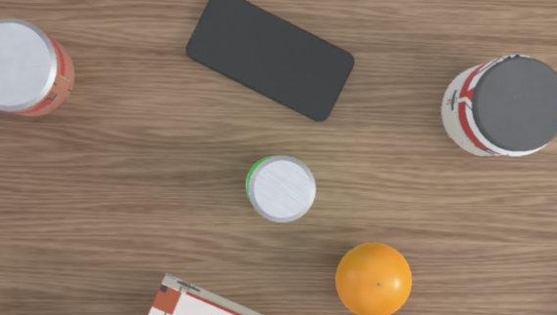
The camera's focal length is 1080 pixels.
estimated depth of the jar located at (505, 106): 0.868 m
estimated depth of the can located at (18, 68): 0.864 m
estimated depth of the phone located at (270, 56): 0.976 m
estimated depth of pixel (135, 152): 0.978 m
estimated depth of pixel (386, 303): 0.931 m
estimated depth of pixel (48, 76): 0.865 m
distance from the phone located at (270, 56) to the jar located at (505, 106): 0.223 m
